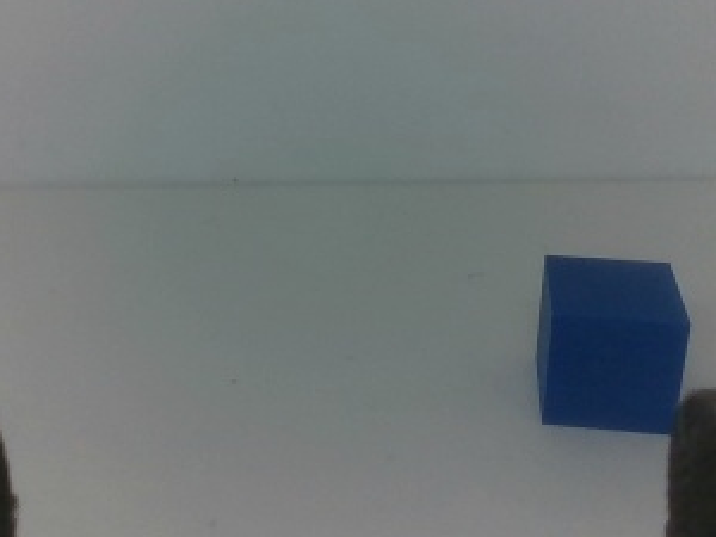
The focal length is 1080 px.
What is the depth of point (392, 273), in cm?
55.3
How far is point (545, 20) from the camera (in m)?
0.60
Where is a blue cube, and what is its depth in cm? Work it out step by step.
Location: (614, 325)
Opposite edges: (606, 429), (619, 260)
Apparent size = √((619 − 606)² + (429 − 260)²) = 169 px
Physical size ≈ 6.8 cm
Distance from the camera = focal length × physical size / apparent size = 1080 × 6.8 / 169 = 43.5 cm
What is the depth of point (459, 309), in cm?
51.7
